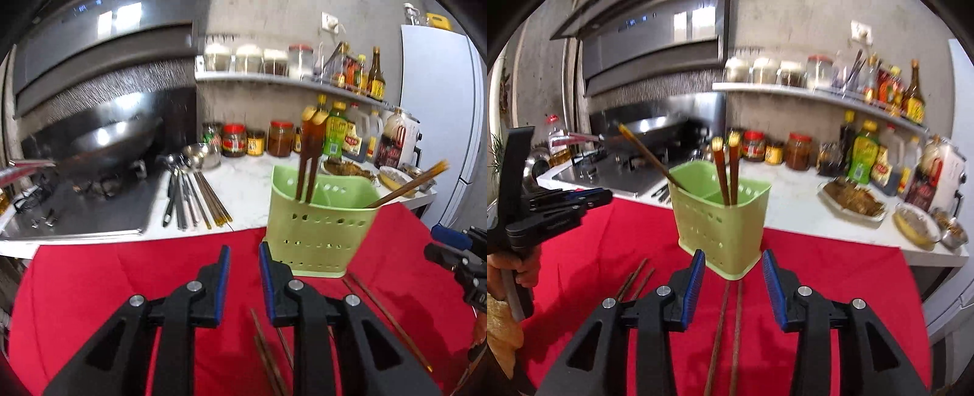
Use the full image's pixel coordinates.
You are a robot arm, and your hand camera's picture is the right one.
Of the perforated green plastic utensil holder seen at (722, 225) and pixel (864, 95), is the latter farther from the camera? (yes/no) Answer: yes
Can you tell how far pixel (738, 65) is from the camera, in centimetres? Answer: 48.0 centimetres
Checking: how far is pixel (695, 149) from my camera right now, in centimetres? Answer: 71.6 centimetres
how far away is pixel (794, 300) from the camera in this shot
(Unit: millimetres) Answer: 73 millimetres
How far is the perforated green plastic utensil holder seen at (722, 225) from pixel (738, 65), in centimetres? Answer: 54.8 centimetres
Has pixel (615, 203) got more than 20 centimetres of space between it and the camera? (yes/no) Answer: yes
